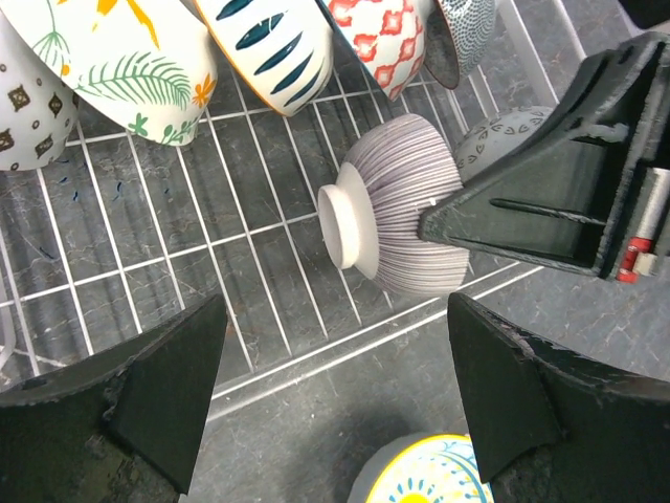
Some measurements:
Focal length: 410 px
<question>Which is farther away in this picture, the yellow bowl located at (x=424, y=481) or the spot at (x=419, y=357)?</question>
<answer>the spot at (x=419, y=357)</answer>
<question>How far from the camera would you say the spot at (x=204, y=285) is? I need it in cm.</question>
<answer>roughly 29.4 cm</answer>
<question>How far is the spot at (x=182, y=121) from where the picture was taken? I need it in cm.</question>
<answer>roughly 22.6 cm</answer>
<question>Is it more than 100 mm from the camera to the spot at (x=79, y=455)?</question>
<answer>nope</answer>
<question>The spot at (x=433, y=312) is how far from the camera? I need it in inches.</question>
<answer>roughly 13.9 in</answer>
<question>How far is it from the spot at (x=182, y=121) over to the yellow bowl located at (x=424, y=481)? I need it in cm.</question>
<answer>roughly 28.3 cm</answer>
